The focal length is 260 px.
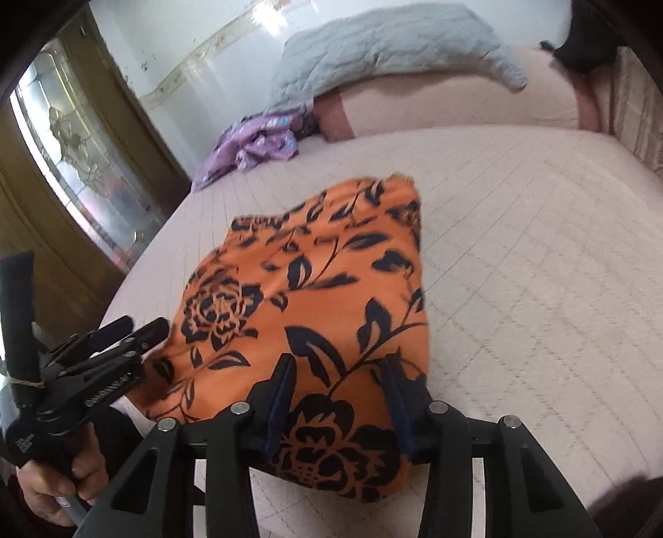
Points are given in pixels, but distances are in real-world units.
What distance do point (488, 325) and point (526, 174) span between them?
0.921ft

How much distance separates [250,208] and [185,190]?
0.824 metres

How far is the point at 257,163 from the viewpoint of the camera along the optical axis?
1.825ft

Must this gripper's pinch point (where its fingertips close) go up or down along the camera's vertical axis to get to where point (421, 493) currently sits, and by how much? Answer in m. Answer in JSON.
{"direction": "down", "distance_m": 0.090}

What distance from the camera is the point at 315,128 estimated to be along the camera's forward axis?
57.4 cm

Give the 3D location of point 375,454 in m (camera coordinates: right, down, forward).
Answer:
(0.018, 0.080, 0.102)

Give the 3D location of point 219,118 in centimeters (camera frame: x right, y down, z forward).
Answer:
(-50.3, -73.5, 80.6)

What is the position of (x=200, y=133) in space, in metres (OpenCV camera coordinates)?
(-0.632, -0.723, 0.874)

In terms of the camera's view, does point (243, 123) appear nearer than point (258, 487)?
No

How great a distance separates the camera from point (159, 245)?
57.3 cm

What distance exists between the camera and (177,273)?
40.3 centimetres

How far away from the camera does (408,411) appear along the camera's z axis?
75mm

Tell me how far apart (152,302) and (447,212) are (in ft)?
1.654

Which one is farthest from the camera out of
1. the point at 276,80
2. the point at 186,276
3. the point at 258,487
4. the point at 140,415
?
the point at 276,80

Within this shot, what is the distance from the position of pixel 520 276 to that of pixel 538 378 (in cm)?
9.5

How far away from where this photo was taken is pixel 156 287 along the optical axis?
0.415 metres

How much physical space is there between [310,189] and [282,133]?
22.3cm

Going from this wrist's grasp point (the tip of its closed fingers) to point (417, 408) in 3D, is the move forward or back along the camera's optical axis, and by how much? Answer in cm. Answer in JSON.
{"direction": "back", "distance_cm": 5.3}

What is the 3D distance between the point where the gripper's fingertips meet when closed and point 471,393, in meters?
0.097

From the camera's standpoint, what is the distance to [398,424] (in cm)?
7.8

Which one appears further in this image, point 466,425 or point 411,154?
point 411,154

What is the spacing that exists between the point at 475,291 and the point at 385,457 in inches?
6.08

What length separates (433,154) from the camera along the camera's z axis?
1.252 ft

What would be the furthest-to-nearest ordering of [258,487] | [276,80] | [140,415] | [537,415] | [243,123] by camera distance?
[243,123]
[276,80]
[140,415]
[258,487]
[537,415]

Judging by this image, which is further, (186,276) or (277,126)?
(277,126)

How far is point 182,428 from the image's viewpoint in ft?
0.211

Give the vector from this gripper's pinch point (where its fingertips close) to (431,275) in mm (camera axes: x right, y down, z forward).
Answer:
(86, -50, 95)
